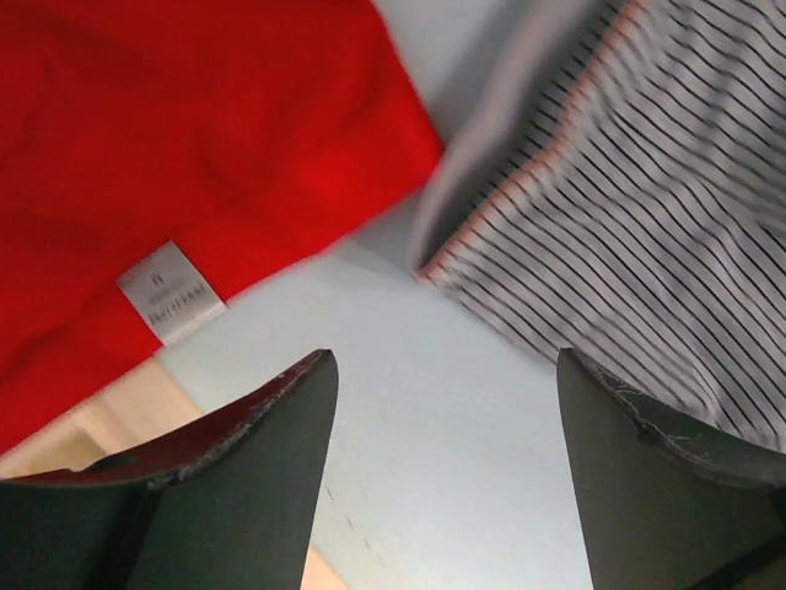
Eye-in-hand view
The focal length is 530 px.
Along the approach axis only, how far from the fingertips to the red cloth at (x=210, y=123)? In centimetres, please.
about 8.1 cm

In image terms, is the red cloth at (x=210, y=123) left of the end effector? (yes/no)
yes

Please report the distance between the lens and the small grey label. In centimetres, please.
about 22.5 cm

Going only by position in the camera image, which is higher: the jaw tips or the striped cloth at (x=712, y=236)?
the striped cloth at (x=712, y=236)

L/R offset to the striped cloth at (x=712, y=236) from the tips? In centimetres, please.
right by 12.2 cm

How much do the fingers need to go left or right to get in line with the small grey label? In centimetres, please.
left by 11.8 cm

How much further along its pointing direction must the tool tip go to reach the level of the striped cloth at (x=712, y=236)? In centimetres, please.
about 9.4 cm

